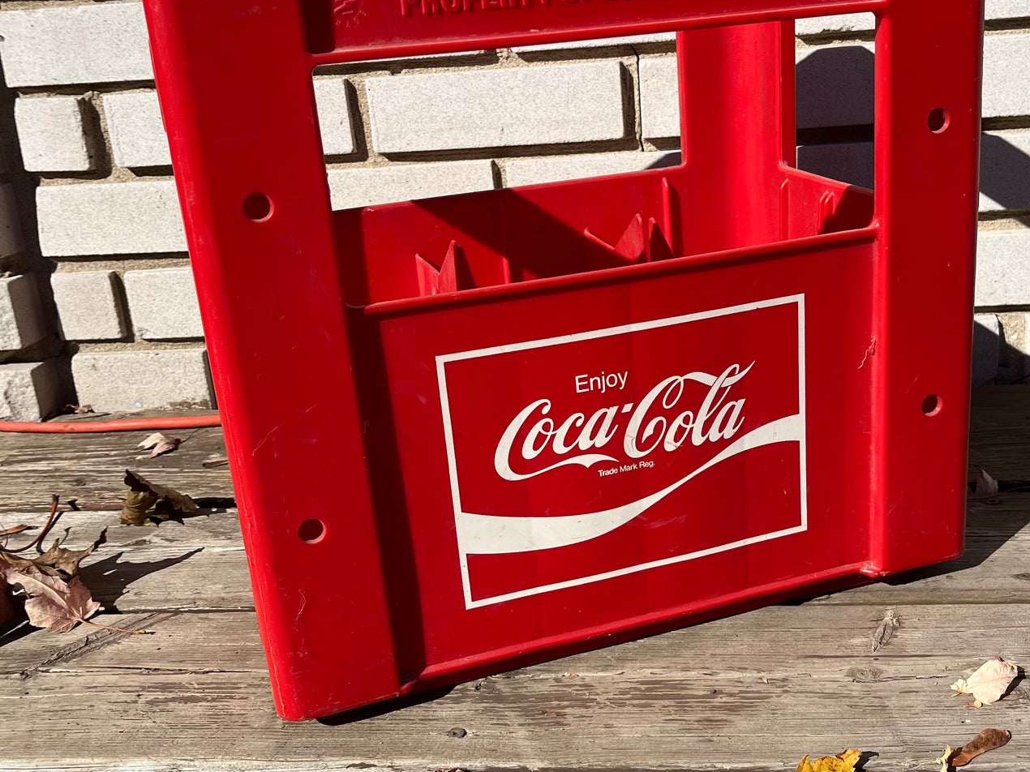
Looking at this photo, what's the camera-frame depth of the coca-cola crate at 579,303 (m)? ~0.88 m
